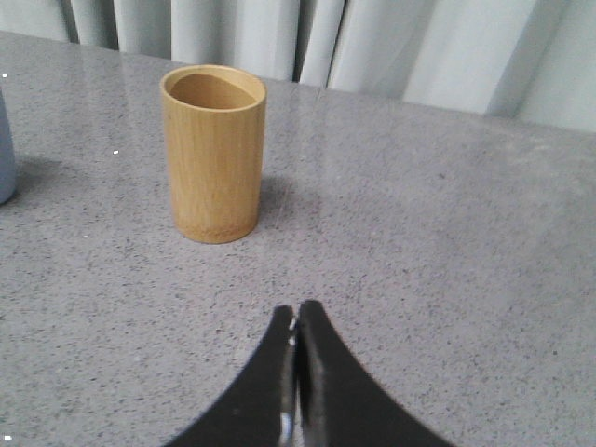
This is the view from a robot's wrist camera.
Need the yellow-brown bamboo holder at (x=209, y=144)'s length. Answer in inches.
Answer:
It's about 5.8 in long.
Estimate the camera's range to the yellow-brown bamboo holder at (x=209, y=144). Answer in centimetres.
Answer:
The camera is 33.7 cm from the yellow-brown bamboo holder at (x=209, y=144).
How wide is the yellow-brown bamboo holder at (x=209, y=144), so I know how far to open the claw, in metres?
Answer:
Somewhere near 0.073 m.
